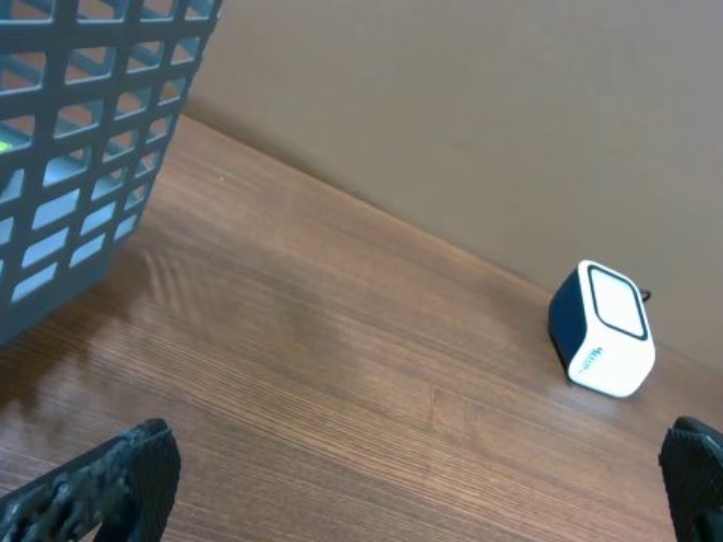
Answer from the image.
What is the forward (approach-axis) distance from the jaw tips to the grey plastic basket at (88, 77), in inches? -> 5.1 in
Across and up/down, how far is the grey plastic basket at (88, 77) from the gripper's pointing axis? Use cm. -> left 12.8 cm, then up 5.8 cm
